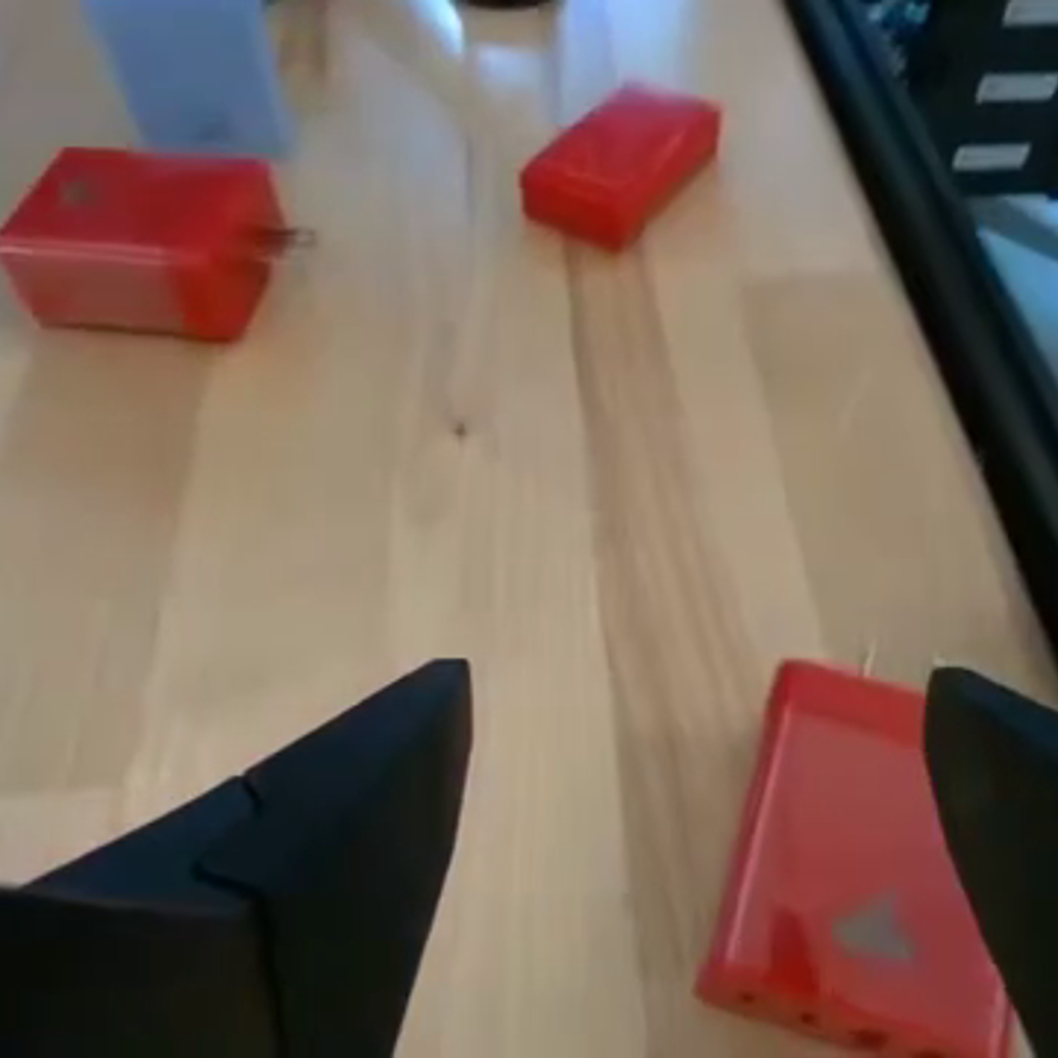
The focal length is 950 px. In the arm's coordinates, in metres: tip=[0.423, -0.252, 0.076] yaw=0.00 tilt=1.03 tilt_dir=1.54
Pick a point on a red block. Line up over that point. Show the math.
Red block: at (859, 900)
Where the gripper would land: (642, 915)
Gap right in the image ≈ 0.031 m
Gap up in the image ≈ -0.006 m
Image right, in the arm's axes = (cos(yaw), sin(yaw)) = (cos(0.00), sin(0.00)) = (1.000, 0.000)
Image up, in the arm's axes = (-sin(yaw), cos(yaw)) = (0.000, 1.000)
Move = gap right × image right + gap up × image up = 0.031 × (1.000, 0.000) + (-0.006) × (0.000, 1.000) = (0.031, -0.006) m
Goal = tip + move = (0.423, -0.252) + (0.031, -0.006) = (0.454, -0.258) m
Length of the move = √(0.031² + (-0.006)²) = 0.032 m
Already lined up (within 0.02 m)? 0.032 ≥ 0.02, so no
